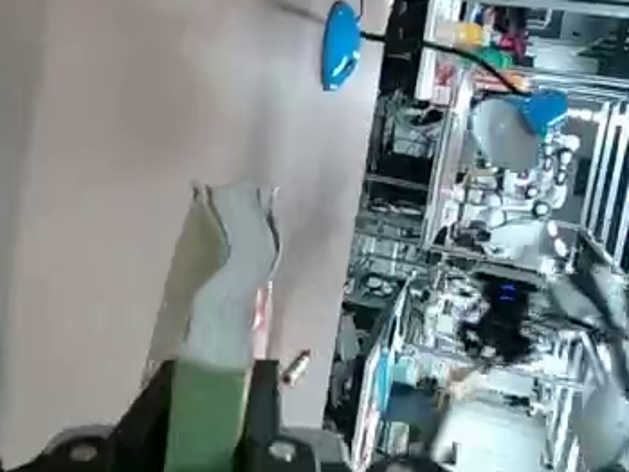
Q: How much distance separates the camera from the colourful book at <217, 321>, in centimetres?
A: The depth is 13.4 centimetres.
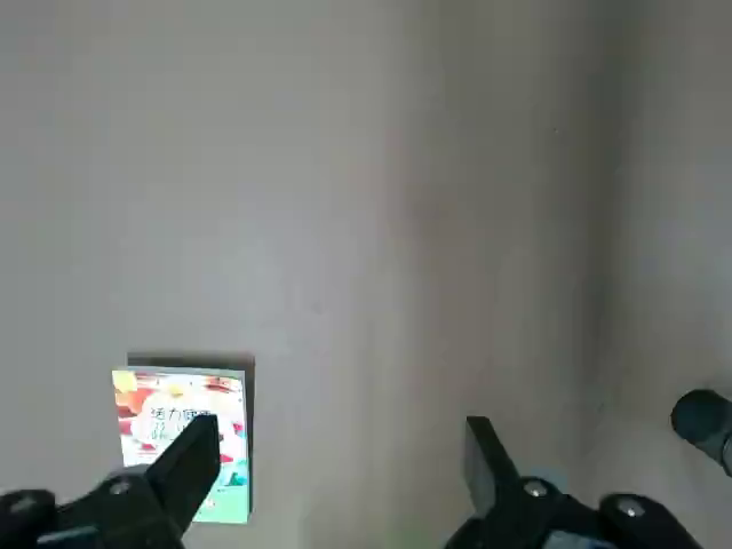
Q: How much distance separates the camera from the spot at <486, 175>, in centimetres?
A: The depth is 57.3 centimetres.
